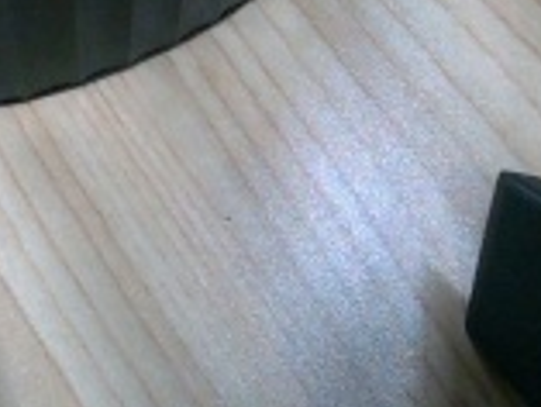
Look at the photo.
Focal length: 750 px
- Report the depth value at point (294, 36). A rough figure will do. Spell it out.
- thirteen centimetres
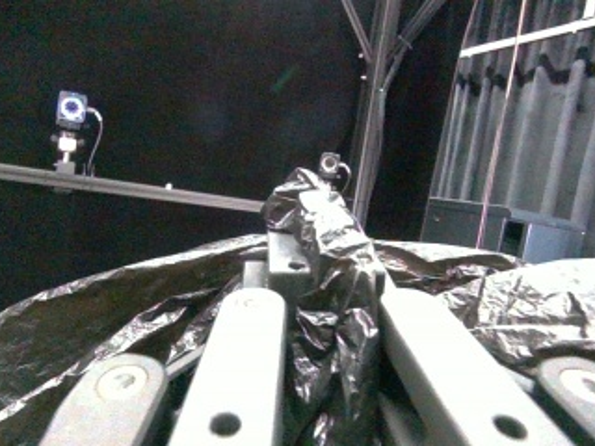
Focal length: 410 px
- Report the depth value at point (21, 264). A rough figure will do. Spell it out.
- one hundred fourteen centimetres
